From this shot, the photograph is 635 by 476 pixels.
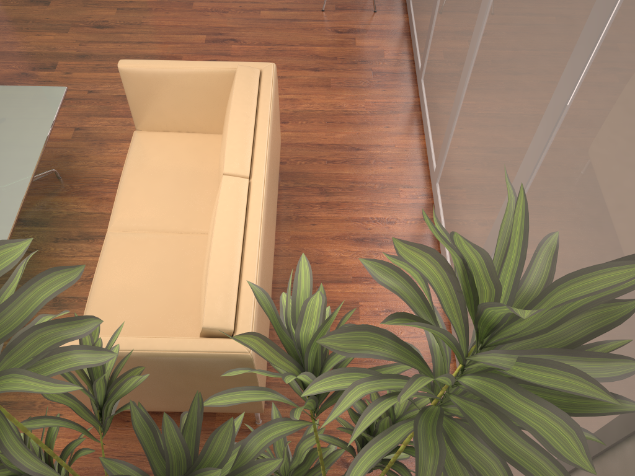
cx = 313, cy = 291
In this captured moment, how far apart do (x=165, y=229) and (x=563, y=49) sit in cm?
199

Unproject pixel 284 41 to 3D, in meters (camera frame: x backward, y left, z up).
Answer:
(-4.41, 0.23, 2.02)

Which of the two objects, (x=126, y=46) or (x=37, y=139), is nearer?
(x=37, y=139)

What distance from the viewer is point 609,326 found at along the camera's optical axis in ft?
3.16

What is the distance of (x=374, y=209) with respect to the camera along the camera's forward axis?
11.4 ft

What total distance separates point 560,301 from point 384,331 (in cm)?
34

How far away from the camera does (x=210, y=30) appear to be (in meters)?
4.48

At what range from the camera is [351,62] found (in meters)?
4.28

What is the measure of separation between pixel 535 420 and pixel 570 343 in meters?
0.18

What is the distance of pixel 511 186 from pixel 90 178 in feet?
10.6

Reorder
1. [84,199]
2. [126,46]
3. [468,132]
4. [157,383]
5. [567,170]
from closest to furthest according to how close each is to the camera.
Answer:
1. [567,170]
2. [157,383]
3. [468,132]
4. [84,199]
5. [126,46]

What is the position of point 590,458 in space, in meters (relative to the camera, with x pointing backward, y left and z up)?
(-0.84, -0.42, -0.26)

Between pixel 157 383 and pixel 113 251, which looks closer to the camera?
pixel 157 383

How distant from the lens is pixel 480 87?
2570 millimetres

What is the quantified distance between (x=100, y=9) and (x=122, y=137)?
1.62 meters

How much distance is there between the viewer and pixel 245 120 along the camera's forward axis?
2.70 metres

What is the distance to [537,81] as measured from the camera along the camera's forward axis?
1912 mm

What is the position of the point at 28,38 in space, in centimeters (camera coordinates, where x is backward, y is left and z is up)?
(-439, 228, 203)

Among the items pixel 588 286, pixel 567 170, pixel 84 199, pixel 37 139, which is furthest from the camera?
pixel 84 199

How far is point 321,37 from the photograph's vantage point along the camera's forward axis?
4447 millimetres

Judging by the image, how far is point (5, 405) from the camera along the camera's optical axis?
109 inches

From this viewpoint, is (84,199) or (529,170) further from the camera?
(84,199)

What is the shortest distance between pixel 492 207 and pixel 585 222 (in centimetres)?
84
